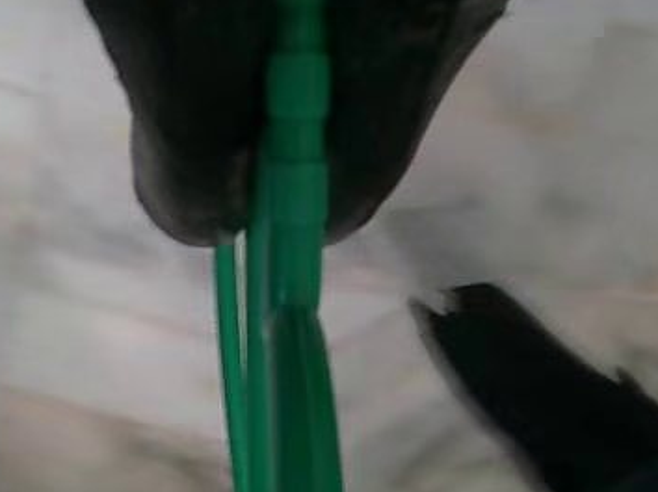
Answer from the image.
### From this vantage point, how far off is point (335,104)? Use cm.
6.6cm

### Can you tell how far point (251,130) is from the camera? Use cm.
6.8cm

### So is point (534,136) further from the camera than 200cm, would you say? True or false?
false

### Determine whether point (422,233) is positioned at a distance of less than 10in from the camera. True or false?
false

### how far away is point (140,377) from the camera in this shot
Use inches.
30.6in

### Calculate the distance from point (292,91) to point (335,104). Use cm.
0.4cm

